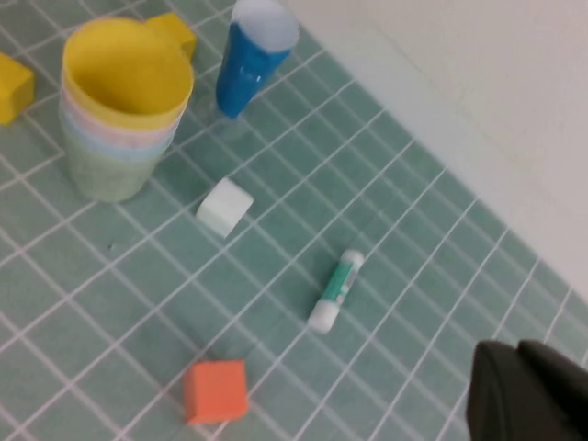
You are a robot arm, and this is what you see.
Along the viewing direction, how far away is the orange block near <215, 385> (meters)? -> The orange block near <215, 385> sits about 0.385 meters away.
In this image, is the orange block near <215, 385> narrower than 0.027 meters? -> nope
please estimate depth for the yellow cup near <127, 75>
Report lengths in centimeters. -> Around 40.0 centimeters.
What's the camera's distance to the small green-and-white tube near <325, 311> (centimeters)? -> About 47.3 centimeters.
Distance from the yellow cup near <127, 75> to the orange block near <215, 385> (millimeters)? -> 228 millimeters
